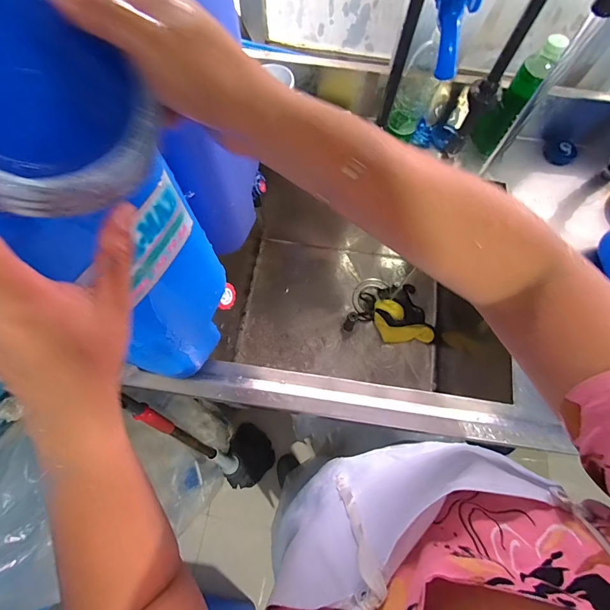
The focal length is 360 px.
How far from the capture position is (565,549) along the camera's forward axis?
205 millimetres

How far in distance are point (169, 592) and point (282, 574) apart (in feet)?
0.312

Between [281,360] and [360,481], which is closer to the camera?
[360,481]

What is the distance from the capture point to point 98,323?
0.623 ft

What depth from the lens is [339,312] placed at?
992 millimetres

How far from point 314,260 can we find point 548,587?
0.895 metres

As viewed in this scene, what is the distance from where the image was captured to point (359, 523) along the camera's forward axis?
0.940 ft

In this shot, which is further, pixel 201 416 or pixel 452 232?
pixel 201 416

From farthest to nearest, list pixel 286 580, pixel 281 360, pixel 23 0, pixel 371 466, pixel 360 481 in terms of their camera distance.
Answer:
1. pixel 281 360
2. pixel 371 466
3. pixel 360 481
4. pixel 286 580
5. pixel 23 0

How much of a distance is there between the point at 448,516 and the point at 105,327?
0.264m

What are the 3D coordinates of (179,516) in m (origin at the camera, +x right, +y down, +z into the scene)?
(-0.324, 0.546, 0.924)

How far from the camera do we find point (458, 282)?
0.903 ft

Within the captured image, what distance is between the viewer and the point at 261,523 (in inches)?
49.73

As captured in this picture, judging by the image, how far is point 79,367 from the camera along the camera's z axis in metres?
0.192

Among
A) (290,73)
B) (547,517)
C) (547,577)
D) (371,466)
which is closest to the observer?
(547,577)

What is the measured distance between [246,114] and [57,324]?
14.5 centimetres

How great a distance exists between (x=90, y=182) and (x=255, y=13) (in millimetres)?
755

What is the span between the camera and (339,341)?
0.953 meters

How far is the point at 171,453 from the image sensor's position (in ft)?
3.085

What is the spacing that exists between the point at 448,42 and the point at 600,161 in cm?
62.3

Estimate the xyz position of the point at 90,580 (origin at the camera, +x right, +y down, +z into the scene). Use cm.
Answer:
(-14.9, 19.1, 24.8)

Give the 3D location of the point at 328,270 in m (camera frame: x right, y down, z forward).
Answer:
(0.067, -0.100, 1.030)

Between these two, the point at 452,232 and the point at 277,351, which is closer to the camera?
the point at 452,232
